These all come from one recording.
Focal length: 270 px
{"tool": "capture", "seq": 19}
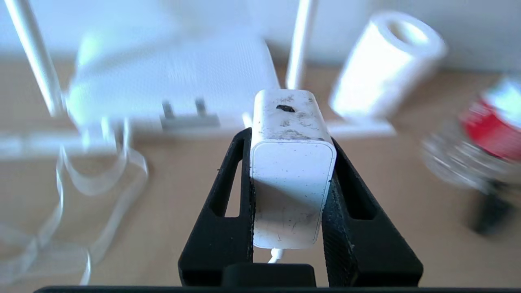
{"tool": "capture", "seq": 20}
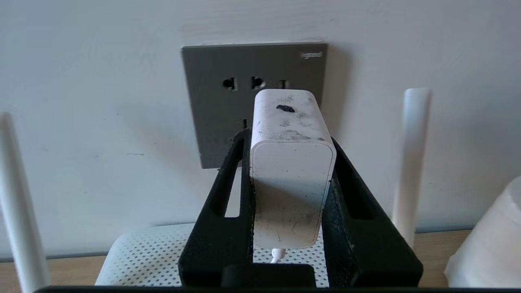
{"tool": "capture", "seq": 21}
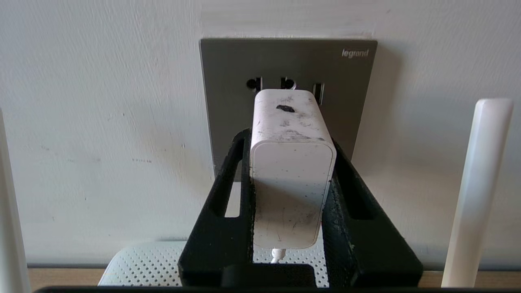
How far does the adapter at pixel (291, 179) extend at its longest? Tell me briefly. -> It's 7.4 centimetres long.
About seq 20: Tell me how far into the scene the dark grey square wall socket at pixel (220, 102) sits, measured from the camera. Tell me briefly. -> Its depth is about 18.9 centimetres.
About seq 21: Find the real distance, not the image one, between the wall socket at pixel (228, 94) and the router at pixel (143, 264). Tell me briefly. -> Just about 15.1 centimetres.
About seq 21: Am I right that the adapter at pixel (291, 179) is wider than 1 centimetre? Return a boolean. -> true
